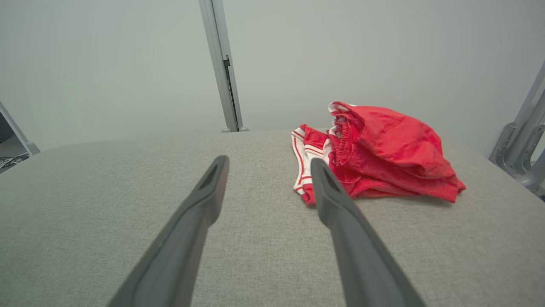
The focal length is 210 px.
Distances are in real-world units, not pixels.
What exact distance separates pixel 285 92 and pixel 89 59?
2.304 ft

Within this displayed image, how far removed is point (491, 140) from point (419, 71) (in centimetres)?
42.9

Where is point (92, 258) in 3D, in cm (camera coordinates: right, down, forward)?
(-21.3, 12.9, 24.2)

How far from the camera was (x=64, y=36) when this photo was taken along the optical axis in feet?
2.241

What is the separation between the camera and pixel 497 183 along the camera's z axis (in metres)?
0.298

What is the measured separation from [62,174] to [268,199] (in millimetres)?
438

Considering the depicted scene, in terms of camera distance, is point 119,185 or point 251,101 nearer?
point 119,185

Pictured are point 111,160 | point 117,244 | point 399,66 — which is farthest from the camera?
point 399,66

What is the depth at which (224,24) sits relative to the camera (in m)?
0.636

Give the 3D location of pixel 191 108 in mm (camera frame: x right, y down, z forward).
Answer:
(-297, -162, 792)

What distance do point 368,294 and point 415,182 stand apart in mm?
253

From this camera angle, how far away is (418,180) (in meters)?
0.255

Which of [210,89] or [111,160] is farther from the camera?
[210,89]

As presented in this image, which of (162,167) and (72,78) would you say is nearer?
(162,167)

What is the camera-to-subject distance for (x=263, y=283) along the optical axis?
0.673 feet

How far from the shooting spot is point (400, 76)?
669 mm

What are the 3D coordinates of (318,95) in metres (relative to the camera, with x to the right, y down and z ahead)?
(0.166, -0.194, 0.727)

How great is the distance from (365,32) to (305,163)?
51.8cm

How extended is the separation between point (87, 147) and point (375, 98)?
0.872 meters

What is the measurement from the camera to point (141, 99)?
2.594 feet

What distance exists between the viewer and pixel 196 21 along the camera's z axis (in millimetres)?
634

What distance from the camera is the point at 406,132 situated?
0.287 metres

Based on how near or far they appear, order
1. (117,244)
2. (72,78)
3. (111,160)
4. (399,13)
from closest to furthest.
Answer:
(117,244) → (111,160) → (399,13) → (72,78)
